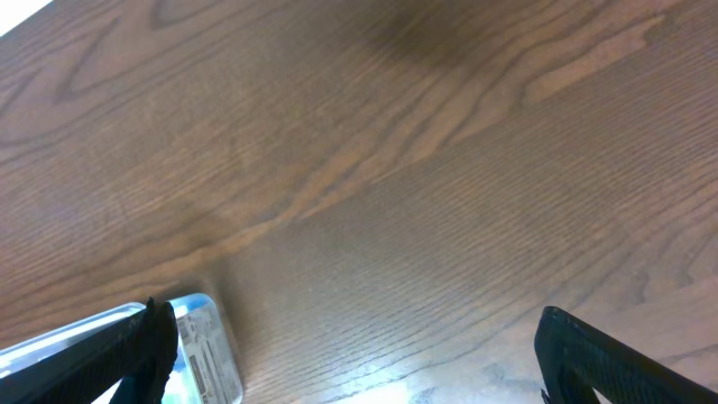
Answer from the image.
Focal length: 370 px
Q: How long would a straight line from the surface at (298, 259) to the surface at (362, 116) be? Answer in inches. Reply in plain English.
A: The 3D distance between the surface at (298, 259) and the surface at (362, 116) comes to 5.6 inches.
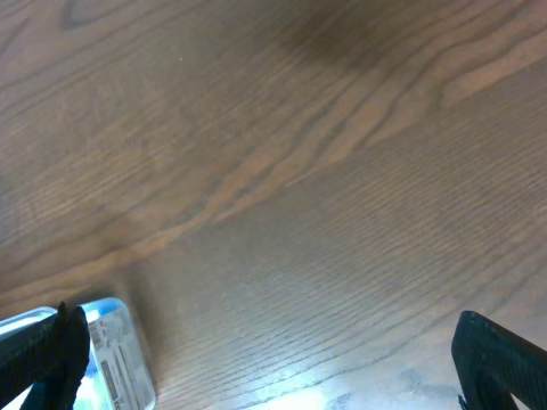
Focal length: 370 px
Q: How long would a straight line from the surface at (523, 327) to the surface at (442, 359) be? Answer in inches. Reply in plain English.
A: The 3D distance between the surface at (523, 327) and the surface at (442, 359) comes to 2.6 inches.
